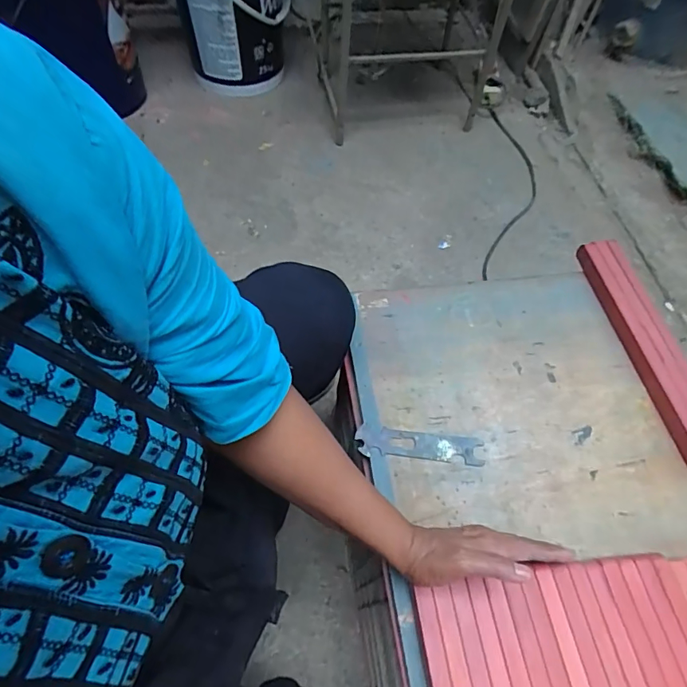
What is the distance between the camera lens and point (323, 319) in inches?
19.98

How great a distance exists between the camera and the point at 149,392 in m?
0.234

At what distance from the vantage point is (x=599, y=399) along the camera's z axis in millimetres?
544

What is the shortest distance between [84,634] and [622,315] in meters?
0.631

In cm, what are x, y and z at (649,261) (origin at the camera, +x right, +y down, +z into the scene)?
(72.1, -19.5, 109.3)

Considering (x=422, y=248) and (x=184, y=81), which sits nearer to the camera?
(x=422, y=248)

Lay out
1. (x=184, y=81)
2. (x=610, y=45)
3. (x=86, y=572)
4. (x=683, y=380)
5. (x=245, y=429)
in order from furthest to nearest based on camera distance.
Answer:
(x=610, y=45)
(x=184, y=81)
(x=683, y=380)
(x=245, y=429)
(x=86, y=572)

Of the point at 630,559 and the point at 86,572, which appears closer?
the point at 86,572

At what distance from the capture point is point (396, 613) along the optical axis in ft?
1.385

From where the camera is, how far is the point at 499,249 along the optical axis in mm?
1090

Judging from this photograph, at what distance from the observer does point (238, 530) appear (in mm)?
447

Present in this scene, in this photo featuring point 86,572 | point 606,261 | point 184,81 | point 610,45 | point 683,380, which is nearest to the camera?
point 86,572

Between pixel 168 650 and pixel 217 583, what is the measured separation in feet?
0.179

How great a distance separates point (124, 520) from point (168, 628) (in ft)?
0.623

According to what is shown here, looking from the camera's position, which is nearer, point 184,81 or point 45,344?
point 45,344

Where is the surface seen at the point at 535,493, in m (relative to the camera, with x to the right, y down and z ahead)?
(0.201, 0.157, 0.483)

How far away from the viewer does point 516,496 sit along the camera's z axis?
48.0 cm

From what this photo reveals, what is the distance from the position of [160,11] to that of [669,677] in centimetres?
172.8

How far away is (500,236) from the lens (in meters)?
1.110

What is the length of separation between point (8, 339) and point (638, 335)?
626 mm

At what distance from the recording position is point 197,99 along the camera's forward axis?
4.205 ft

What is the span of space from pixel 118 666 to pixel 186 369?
0.489 feet

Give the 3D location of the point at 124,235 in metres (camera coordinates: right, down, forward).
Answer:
(-0.094, -0.047, 0.200)
